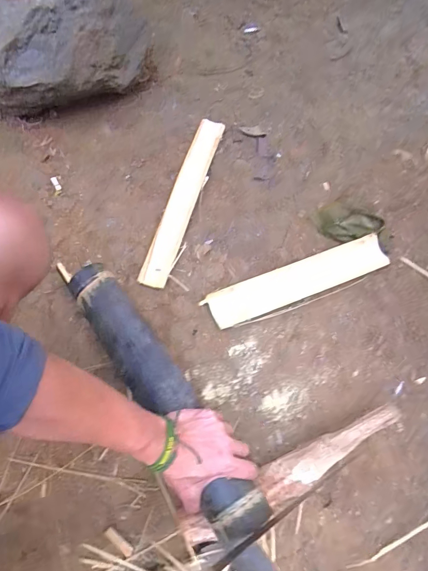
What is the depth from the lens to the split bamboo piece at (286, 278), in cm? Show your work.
Edges: (211, 315), (383, 251)
Real size parallel to the image plane ≈ 33.1 cm
Apparent size = √((383 − 211)² + (315 − 251)²) = 184 px
Focal length ≈ 370 px
Distance from the camera = focal length × real size ÷ apparent size = 370 × 33.1 ÷ 184 = 66.6 cm
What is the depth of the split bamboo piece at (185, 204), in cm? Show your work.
Edges: (214, 123), (149, 287)
Real size parallel to the image plane ≈ 35.0 cm
Apparent size = √((214 − 149)² + (287 − 123)²) = 176 px
Distance from the camera = focal length × real size ÷ apparent size = 370 × 35.0 ÷ 176 = 73.6 cm
